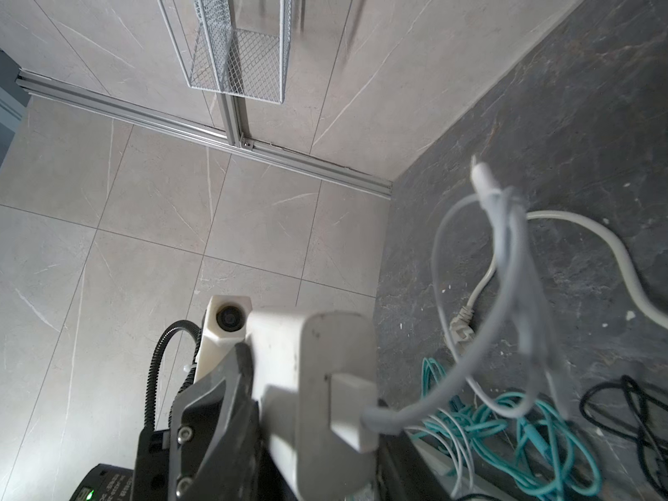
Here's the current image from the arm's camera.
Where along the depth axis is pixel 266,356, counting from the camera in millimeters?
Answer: 91
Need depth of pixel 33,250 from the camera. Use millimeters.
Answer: 591
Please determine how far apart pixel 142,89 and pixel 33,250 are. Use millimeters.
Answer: 424
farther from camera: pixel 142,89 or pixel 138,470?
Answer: pixel 142,89
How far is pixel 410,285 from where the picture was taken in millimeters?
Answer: 520
